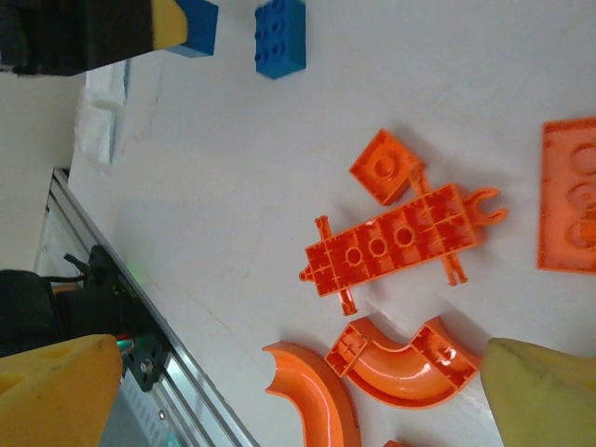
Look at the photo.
Measure the gap from the fingertips to the blue lego at (280,36). Use cm. Leave out the unit.
22.4
How far left/right must the TCP travel to sit in line with the orange plate at (568,207)? Use cm.
right: 11.3
Ignoring left-right and up-down, how far ahead of the fingers along the gripper's axis is the orange plate at (568,207)? Use cm. Leave out the unit.
7.3
